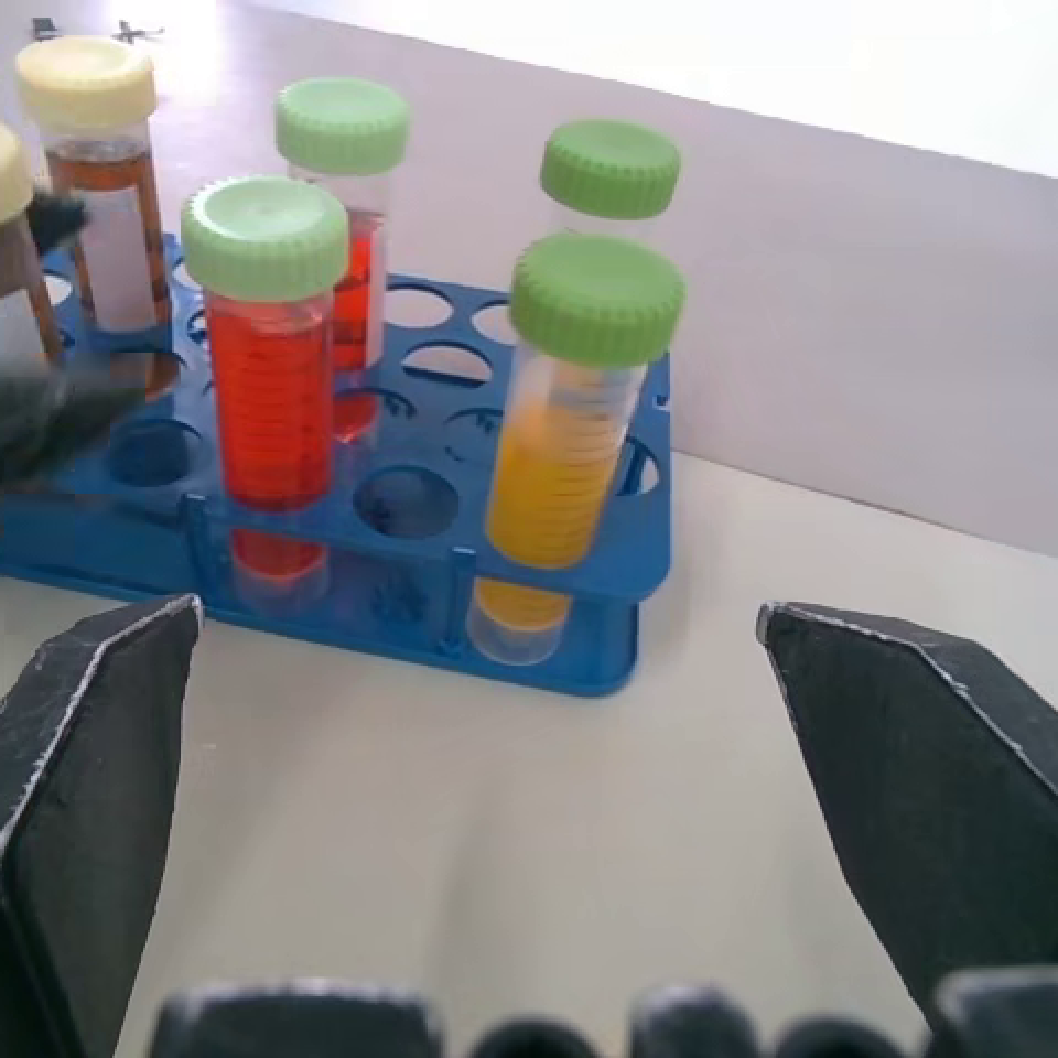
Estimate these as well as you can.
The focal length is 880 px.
[request] Could you tell me the width of the green cap @ (263, 236)? Answer in centimetres. Roughly is fine. Leave out the unit.
[reply] 3
[request] What distance separates the green cap @ (263, 236) from the camera? Answer in centimetres. Roughly is fine. Leave out the unit.
[reply] 18
